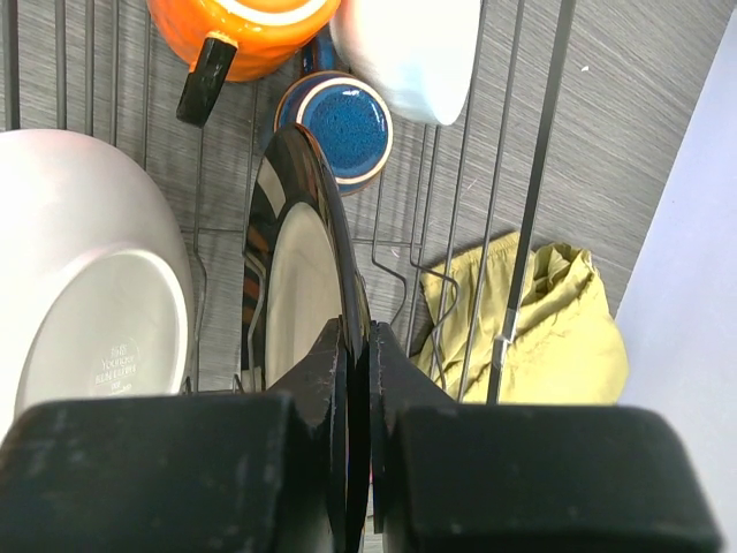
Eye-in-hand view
Compute the depth of the plain white bowl @ (98, 311) in camera coordinates. [metres] Answer in JSON.
=> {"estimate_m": 0.177}
Between the dish rack @ (541, 138) and the round dark-rimmed plate @ (302, 271), which is further from where the shot was taken? Answer in JSON.
=> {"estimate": "dish rack"}
Camera-to-orange mug @ (248, 21) range? [metres] Answer in JSON.
=> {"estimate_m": 0.186}
Distance from the dish rack @ (541, 138) to the white rounded dish @ (409, 46)? [metres] Answer in JSON.
=> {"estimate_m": 0.096}
Give the depth of the white rounded dish @ (409, 46) relative to the camera. [metres] Answer in JSON.
=> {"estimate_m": 0.235}
Let me check the distance from the round dark-rimmed plate @ (302, 271) to the plain white bowl @ (98, 311). [metres] Answer in JSON.
=> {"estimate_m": 0.085}
What's the z-distance of point (654, 273) from the camera? [metres] Answer in JSON.
=> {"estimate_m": 0.492}
So how far away from us is point (146, 375) in this picture? [metres] Answer in JSON.
=> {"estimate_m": 0.215}
